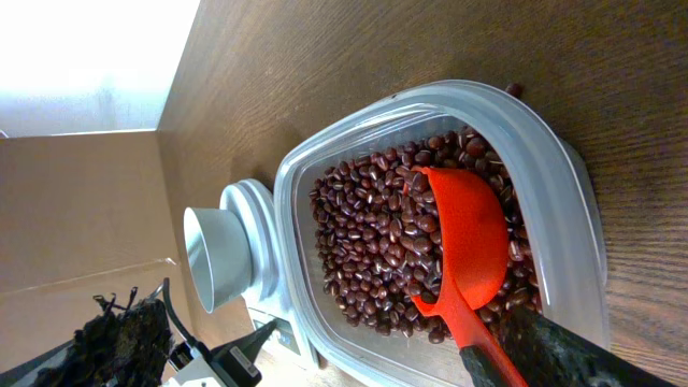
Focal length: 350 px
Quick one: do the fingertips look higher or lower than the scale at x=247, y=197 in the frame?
Lower.
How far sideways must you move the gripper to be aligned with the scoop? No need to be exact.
Right 5 cm.
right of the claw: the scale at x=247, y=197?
No.
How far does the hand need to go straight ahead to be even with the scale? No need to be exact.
27 cm.
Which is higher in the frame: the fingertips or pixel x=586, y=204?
Pixel x=586, y=204.
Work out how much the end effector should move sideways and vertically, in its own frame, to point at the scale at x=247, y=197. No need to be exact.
Left 10 cm, down 9 cm.
